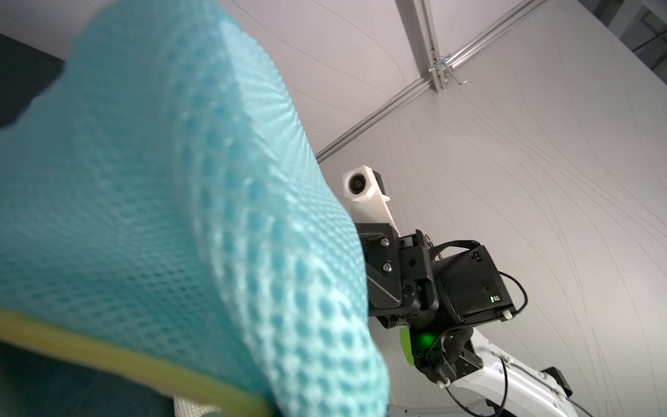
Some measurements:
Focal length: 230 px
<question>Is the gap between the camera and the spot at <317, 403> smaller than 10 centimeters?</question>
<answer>Yes</answer>
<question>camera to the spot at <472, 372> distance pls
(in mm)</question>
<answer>Estimated at 246 millimeters.</answer>
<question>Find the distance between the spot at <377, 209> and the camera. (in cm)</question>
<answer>The depth is 23.7 centimeters.</answer>
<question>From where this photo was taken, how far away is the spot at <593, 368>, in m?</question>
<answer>Maybe 0.528 meters.</answer>
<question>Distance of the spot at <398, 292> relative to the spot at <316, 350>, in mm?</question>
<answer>Best guess: 134 millimeters.</answer>
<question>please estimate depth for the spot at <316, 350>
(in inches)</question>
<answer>Around 2.1 inches.</answer>
